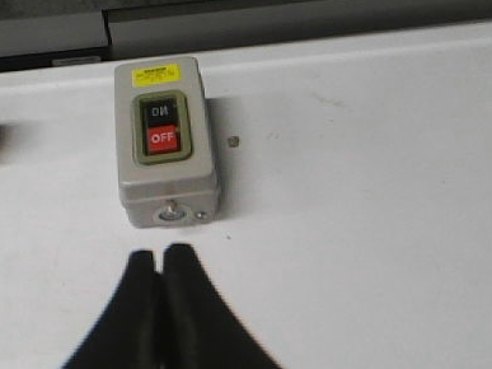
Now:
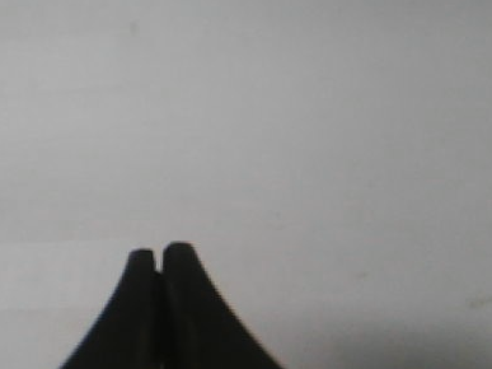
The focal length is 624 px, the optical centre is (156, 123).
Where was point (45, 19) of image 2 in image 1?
[37, 336]
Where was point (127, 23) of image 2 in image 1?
hidden
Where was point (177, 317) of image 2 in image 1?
on the gripper
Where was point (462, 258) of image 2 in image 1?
out of view
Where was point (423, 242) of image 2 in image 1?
out of view
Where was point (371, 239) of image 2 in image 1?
out of view
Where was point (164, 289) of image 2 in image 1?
on the gripper
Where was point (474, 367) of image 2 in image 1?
out of view
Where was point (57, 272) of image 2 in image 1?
out of view
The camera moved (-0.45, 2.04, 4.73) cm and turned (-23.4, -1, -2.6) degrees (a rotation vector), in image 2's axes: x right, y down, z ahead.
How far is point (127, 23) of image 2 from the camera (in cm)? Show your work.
In image 1: hidden, so can't triangulate
Depth: about 32.7 cm
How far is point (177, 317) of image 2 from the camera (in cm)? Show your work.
In image 1: it moves with the camera, so can't triangulate
Depth: about 8.9 cm
